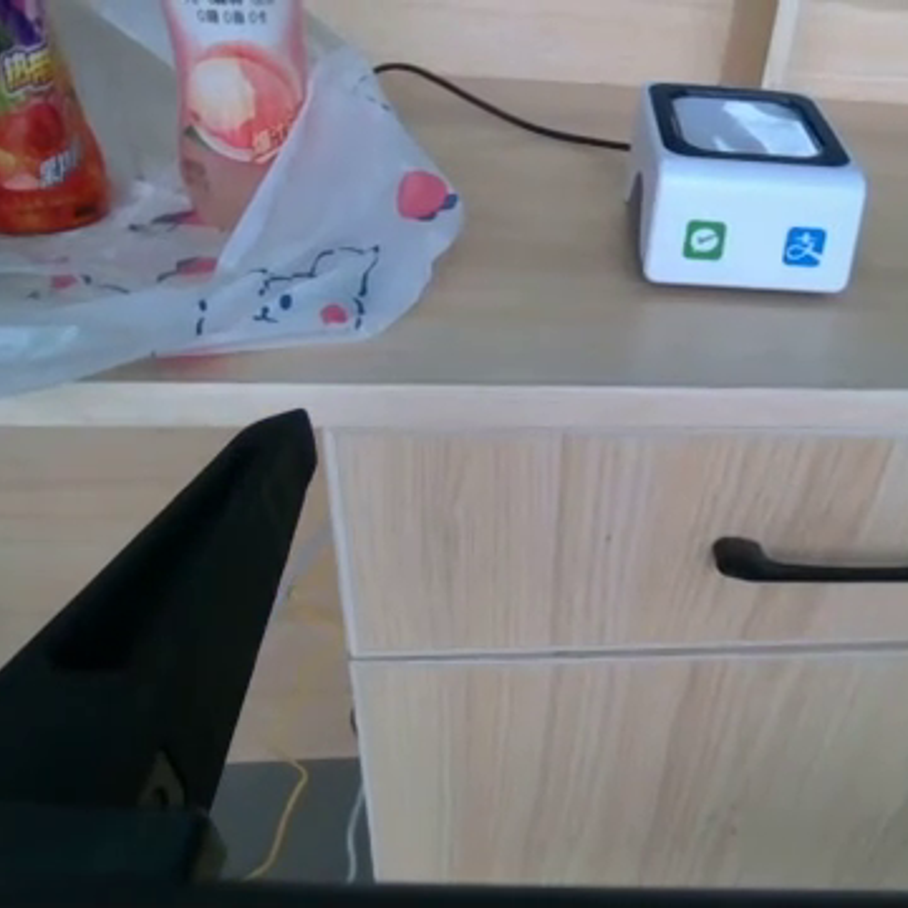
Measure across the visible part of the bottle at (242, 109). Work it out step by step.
True size ≈ 5.2 cm
Opposite edges: (183, 116), (303, 102)
Apparent size = √((303 − 183)² + (116 − 102)²) = 121 px
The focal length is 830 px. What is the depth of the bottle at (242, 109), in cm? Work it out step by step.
Distance from the camera = focal length × true size ÷ apparent size = 830 × 5.2 ÷ 121 = 35.7 cm
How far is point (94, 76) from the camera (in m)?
0.403
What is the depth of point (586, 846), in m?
0.519
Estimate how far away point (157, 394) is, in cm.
29.5
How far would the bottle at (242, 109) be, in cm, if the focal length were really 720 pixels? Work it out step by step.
Distance from the camera = focal length × true size ÷ apparent size = 720 × 5.2 ÷ 121 = 30.9 cm
